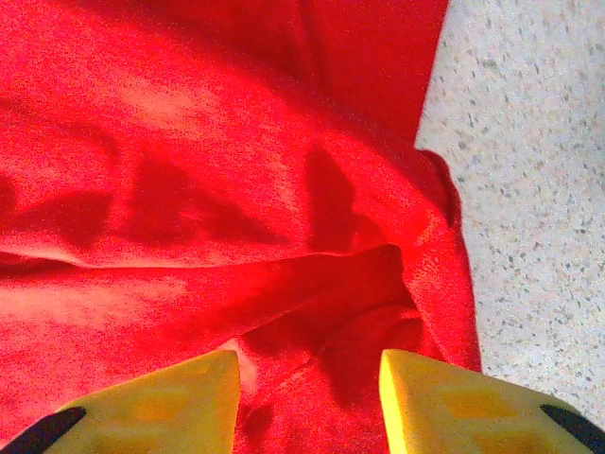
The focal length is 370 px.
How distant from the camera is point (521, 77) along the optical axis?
0.625 feet

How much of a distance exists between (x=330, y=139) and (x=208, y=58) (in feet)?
0.19

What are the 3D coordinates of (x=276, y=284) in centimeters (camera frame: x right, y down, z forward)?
(-1.3, 2.6, 18.3)

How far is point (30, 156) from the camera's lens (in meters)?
0.16

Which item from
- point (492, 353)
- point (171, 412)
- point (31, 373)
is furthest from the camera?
point (492, 353)

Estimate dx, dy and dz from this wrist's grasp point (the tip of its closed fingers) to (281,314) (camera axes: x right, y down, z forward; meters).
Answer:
(-0.012, 0.006, 0.088)

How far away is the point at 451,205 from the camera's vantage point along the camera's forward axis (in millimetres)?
156

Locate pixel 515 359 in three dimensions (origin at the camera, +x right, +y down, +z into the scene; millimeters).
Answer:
(115, 70, 199)

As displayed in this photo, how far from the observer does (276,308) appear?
0.18 m

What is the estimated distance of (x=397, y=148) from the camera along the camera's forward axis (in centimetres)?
15.2

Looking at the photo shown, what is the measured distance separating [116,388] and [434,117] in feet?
0.59

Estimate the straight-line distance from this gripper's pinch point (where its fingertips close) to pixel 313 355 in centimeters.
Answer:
9.4

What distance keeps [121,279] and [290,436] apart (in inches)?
4.32

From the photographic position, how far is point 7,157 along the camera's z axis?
159 millimetres

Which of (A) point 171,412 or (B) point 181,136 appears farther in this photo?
(B) point 181,136

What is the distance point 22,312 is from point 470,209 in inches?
8.84

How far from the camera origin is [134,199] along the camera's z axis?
0.537 ft

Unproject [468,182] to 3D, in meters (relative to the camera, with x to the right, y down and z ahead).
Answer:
(0.085, -0.025, 0.191)

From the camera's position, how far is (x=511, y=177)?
7.60 inches

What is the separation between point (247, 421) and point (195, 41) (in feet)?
0.57

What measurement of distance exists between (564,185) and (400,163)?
11.0 cm

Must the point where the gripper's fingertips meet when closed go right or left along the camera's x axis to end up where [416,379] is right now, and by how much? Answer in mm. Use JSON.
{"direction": "right", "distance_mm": 21}

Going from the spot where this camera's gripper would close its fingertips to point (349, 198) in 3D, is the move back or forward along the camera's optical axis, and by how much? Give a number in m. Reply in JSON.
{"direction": "forward", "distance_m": 0.070}

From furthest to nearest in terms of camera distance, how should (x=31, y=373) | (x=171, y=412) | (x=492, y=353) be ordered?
(x=492, y=353)
(x=31, y=373)
(x=171, y=412)

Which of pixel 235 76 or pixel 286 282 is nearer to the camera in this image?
pixel 235 76

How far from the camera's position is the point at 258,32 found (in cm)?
17.7

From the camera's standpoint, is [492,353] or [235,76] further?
[492,353]
